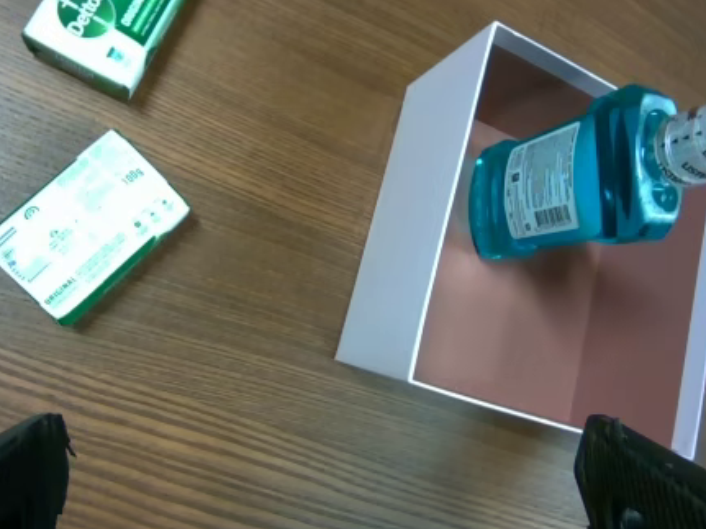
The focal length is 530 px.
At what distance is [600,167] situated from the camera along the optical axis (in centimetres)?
26.5

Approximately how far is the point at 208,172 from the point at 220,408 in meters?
0.134

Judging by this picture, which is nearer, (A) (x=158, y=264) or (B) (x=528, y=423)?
(A) (x=158, y=264)

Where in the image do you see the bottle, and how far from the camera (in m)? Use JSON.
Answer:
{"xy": [570, 185], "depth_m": 0.281}

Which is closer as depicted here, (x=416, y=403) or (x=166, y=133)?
(x=166, y=133)

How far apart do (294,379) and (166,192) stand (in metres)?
0.130

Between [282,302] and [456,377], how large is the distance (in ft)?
0.420

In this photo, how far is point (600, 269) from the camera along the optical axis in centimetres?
41.0

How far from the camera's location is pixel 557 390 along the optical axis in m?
0.389

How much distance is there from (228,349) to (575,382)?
0.254 metres

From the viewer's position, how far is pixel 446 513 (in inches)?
13.71

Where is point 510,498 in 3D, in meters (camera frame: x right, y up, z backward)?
(0.106, -0.159, -0.368)

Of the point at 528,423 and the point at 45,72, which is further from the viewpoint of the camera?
the point at 528,423

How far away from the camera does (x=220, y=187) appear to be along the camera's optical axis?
0.305 m

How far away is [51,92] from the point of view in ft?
0.895

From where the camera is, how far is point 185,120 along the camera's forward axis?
30.0 cm

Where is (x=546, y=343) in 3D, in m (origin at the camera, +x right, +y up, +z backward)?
(0.137, -0.056, -0.387)

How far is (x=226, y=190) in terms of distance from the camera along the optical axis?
0.306m
